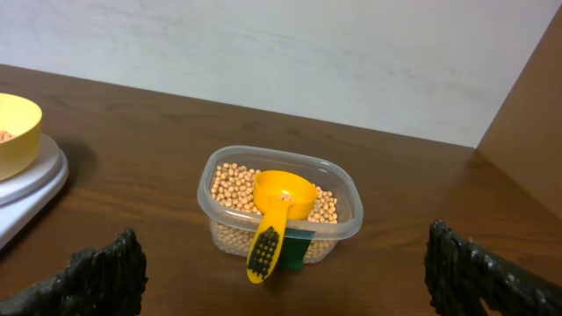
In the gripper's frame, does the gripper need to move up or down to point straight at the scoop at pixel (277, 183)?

It's down.

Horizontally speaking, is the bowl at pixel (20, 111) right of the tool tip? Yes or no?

No

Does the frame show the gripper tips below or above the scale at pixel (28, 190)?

The gripper tips appear below the scale at pixel (28, 190) in the frame.

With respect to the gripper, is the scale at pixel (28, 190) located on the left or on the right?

I'd say left.

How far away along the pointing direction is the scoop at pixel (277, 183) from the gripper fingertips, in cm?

I'd say 19.9 centimeters.

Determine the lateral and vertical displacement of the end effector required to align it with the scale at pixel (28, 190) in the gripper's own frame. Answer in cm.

It's 23.6 centimeters left and 6.8 centimeters down in the gripper's frame.

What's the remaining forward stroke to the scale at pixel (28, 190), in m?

0.155 meters forward.

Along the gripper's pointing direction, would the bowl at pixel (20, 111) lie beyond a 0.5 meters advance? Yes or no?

No

